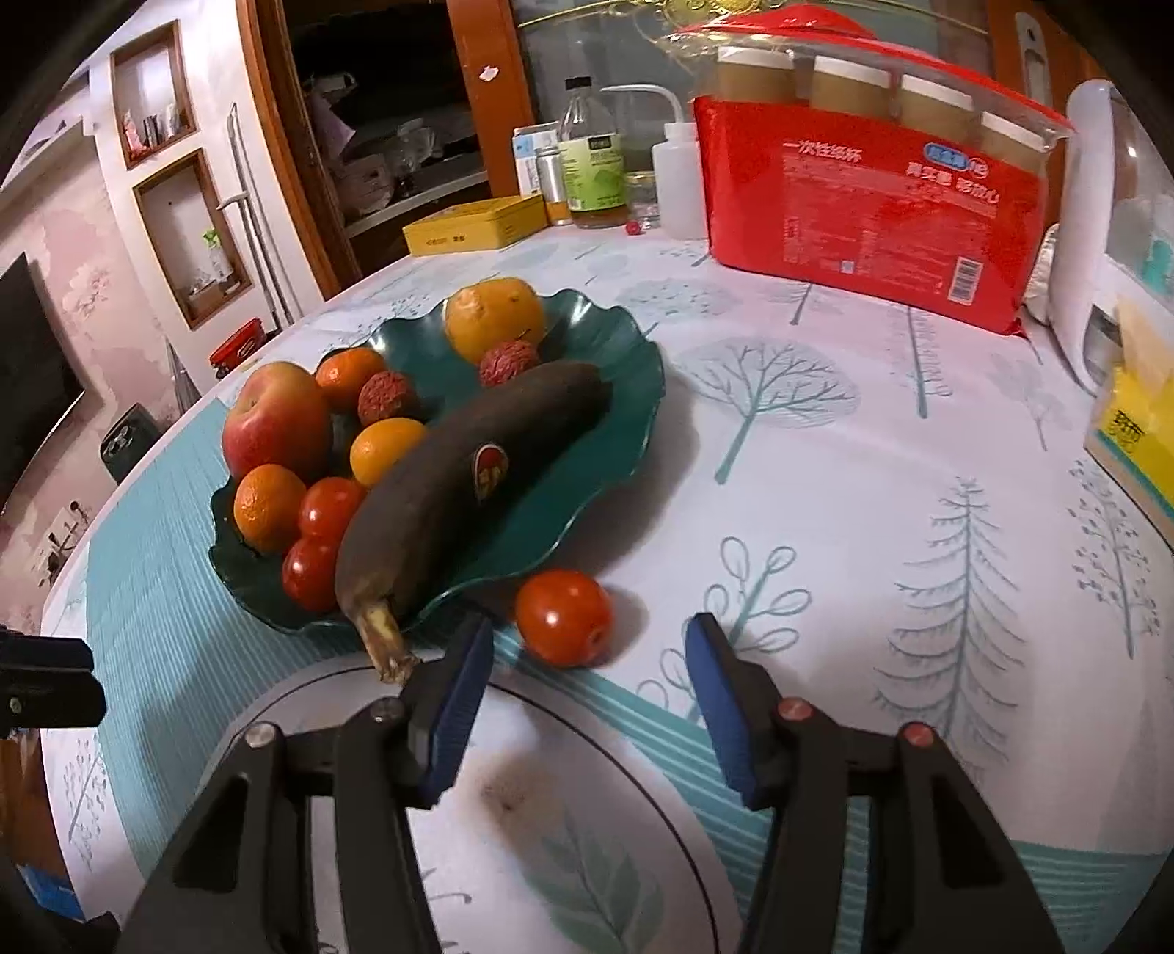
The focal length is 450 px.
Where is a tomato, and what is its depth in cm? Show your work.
Location: (560, 607)
Opposite edges: (515, 618), (612, 618)
Span in pixels = 612 - 515 = 97 px
Real span ~ 2.8 cm
Distance from the camera = focal length * real span / span in pixels = 450 * 2.8 / 97 = 13.0 cm
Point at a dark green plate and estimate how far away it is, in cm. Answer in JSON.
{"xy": [580, 329], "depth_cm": 23.6}
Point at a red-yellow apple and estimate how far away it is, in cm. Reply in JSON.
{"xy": [279, 419], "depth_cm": 16.9}
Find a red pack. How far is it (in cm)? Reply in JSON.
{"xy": [878, 207], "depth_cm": 21.3}
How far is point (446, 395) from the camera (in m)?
0.235
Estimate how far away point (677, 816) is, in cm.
9.7
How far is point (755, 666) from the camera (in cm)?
9.4
